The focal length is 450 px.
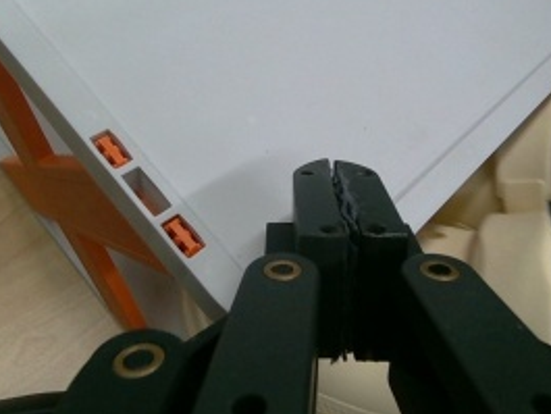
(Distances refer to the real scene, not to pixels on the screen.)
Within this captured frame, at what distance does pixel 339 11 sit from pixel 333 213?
0.316 feet

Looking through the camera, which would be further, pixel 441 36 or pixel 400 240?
pixel 441 36

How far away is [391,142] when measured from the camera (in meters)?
0.131

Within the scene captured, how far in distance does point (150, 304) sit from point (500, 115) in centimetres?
19.9

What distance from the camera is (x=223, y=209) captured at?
0.108 meters

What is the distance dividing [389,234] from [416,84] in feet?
0.281

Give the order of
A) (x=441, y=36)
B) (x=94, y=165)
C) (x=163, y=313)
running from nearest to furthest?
1. (x=94, y=165)
2. (x=441, y=36)
3. (x=163, y=313)

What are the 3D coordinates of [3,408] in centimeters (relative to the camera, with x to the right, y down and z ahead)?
(-11.8, 8.7, 19.9)

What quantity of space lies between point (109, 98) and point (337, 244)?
0.233ft

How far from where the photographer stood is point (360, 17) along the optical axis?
0.152 m

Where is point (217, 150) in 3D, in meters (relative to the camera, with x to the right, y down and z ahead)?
(-0.015, -0.014, 0.114)

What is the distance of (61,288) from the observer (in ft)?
0.822

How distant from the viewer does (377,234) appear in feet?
0.257

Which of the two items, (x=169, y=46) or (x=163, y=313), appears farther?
(x=163, y=313)

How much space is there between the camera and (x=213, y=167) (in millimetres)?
112

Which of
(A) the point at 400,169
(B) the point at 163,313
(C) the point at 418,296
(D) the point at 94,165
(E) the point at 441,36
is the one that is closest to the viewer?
(C) the point at 418,296

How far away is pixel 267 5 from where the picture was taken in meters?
0.142

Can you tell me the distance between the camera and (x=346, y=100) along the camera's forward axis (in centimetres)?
13.4

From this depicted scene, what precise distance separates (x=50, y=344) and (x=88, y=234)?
101mm

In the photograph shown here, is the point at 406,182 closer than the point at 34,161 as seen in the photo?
Yes

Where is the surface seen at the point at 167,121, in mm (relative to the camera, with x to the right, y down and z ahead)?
(-27, -22, 114)

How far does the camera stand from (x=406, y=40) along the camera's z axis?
0.154 meters

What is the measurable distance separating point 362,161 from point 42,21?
0.092 metres
